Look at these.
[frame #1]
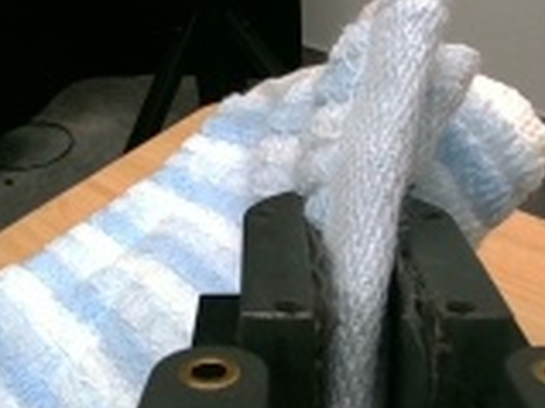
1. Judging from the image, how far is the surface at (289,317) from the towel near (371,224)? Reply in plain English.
I get 2 cm.
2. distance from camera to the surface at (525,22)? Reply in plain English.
136 cm.
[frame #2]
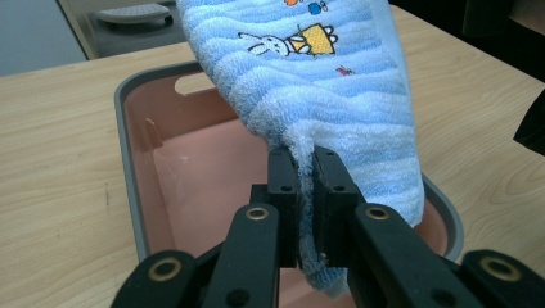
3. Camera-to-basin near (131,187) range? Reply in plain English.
Somewhere near 19 cm.
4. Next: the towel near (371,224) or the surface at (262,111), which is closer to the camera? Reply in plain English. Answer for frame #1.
the towel near (371,224)
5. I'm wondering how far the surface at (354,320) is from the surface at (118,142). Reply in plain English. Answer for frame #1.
Looks like 163 cm.
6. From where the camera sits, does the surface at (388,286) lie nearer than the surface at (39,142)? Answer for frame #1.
Yes
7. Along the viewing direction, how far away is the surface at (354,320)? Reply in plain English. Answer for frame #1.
9 cm or so.
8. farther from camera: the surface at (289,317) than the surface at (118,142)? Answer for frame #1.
No
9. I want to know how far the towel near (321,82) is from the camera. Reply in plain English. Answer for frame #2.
The camera is 14 cm from the towel near (321,82).
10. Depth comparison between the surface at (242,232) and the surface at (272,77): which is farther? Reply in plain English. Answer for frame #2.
I think the surface at (272,77).
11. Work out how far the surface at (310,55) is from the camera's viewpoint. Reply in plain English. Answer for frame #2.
15 cm, roughly.
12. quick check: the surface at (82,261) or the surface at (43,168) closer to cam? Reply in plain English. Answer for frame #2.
the surface at (82,261)
